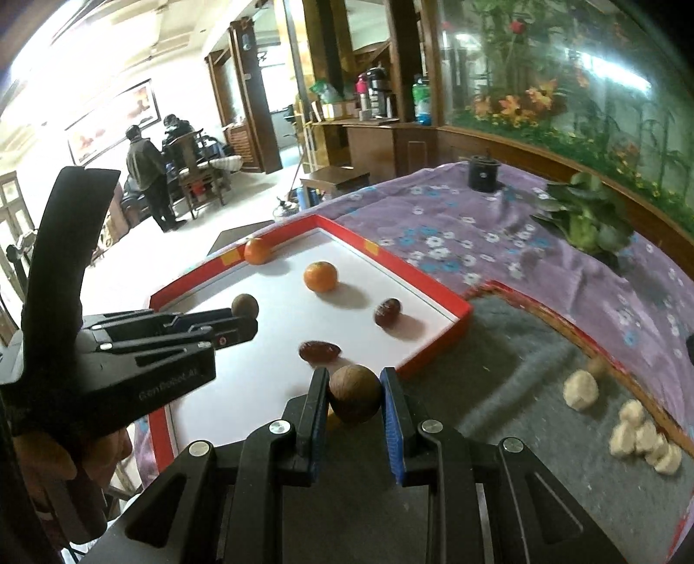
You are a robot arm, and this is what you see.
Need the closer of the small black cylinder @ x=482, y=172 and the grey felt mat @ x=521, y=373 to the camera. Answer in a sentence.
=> Looking at the small black cylinder @ x=482, y=172 and the grey felt mat @ x=521, y=373, the camera sits closer to the grey felt mat.
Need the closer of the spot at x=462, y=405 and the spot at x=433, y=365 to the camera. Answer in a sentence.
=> Looking at the spot at x=462, y=405 and the spot at x=433, y=365, the camera sits closer to the spot at x=462, y=405.
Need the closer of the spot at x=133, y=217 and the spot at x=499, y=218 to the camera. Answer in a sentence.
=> Looking at the spot at x=133, y=217 and the spot at x=499, y=218, the camera sits closer to the spot at x=499, y=218.
